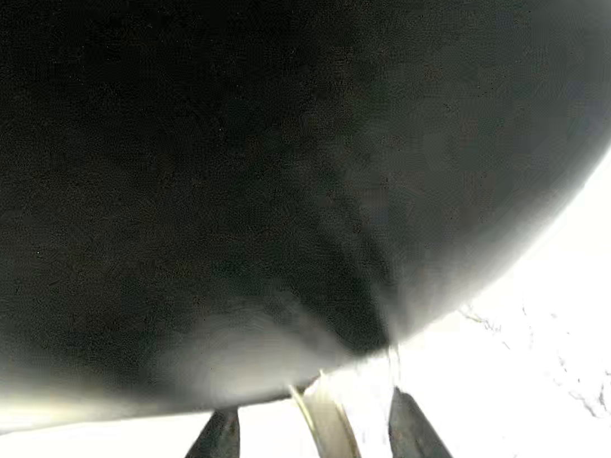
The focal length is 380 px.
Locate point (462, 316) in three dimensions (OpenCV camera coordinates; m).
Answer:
(0.094, 0.048, 0.223)

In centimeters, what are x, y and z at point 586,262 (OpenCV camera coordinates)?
(19.8, 2.1, 25.8)

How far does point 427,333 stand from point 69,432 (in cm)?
17.4

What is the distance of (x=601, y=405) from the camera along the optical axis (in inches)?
9.12

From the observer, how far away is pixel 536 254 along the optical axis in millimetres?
248

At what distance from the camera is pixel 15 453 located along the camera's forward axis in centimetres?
16.0

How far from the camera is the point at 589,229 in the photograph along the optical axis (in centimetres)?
26.6

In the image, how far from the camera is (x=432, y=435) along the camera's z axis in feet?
0.258

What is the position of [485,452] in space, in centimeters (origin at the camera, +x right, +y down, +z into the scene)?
(9.8, 11.2, 20.7)

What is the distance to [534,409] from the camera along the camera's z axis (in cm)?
22.0

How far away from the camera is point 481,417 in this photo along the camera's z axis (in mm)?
211

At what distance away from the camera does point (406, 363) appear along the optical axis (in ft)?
0.681

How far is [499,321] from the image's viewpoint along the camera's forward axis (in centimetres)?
22.8
